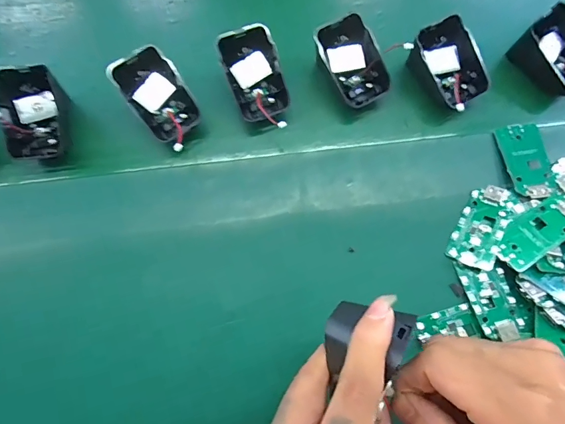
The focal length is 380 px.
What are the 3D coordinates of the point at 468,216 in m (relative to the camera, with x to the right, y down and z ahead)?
(0.142, 0.003, 0.289)

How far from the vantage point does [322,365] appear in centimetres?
19.6

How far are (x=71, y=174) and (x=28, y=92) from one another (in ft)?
0.227

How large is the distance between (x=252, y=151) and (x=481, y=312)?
0.213 m

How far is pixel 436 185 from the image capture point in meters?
0.299

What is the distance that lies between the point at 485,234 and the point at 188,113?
249 mm

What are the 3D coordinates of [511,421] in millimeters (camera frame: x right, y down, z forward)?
(88, 81, 145)

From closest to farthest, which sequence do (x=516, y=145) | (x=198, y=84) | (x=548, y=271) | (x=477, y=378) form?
(x=477, y=378)
(x=548, y=271)
(x=516, y=145)
(x=198, y=84)

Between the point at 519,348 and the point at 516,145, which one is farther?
the point at 516,145

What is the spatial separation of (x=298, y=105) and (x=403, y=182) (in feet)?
0.373

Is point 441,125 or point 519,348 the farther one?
point 441,125

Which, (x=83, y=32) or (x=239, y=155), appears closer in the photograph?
(x=239, y=155)

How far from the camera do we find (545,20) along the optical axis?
303mm

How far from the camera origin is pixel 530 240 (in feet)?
0.898

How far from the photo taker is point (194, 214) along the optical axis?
30.1 centimetres

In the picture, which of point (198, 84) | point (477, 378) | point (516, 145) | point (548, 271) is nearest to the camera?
point (477, 378)

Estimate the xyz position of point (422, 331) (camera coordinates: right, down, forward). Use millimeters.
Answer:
(102, 87, 274)

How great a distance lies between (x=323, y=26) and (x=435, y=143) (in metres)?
0.130

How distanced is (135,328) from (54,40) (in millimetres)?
308

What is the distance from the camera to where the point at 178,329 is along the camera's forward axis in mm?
462

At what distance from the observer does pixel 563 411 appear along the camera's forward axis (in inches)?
5.70

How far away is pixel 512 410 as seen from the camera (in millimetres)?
146

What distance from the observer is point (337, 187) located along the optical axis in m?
0.295
